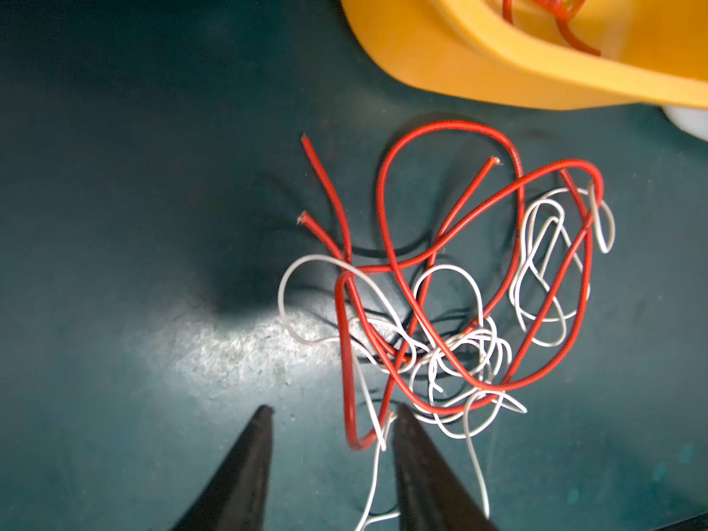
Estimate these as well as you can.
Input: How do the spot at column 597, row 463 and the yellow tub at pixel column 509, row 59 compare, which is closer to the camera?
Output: The yellow tub at pixel column 509, row 59
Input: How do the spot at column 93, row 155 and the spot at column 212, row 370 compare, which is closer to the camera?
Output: The spot at column 93, row 155
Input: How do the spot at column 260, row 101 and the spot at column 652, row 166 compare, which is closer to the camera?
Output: The spot at column 260, row 101
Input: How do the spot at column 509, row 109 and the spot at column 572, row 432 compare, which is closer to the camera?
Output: The spot at column 509, row 109
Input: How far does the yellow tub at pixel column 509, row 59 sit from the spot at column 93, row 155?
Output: 13 centimeters
